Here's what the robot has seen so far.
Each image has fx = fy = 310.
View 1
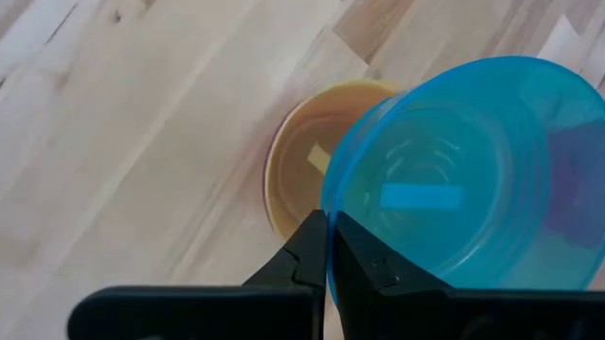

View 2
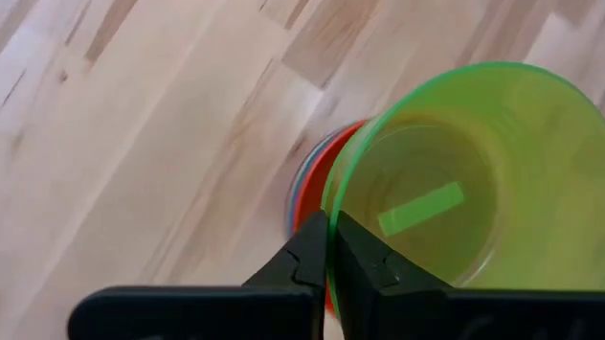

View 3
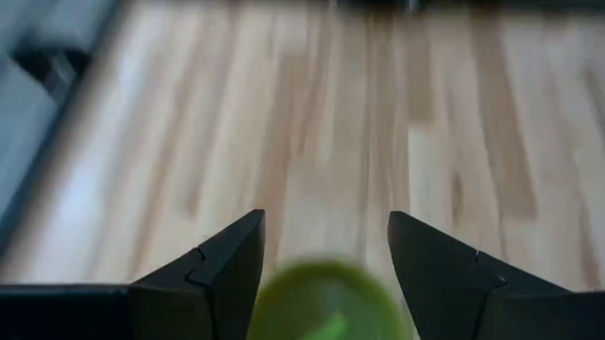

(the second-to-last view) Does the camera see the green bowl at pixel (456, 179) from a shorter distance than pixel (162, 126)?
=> Yes.
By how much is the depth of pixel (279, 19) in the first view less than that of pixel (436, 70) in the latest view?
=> 17.1 centimeters.
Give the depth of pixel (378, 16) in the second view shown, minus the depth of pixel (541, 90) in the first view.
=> 10.3 centimeters.
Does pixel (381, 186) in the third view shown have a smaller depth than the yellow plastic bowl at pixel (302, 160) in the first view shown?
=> No.
